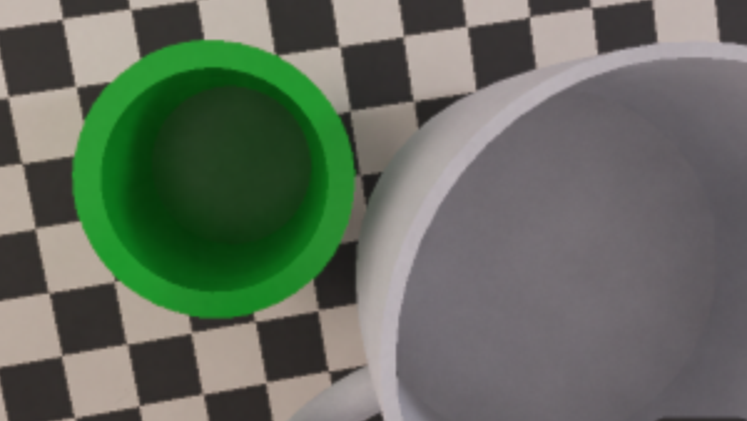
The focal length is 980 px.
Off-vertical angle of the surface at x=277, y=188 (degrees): 90 degrees
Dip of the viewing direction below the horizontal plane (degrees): 83 degrees
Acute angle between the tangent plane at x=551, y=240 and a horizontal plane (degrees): 0 degrees
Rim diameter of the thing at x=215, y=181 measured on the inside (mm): 37 millimetres
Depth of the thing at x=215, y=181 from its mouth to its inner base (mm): 51 millimetres
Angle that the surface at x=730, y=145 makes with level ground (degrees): 88 degrees
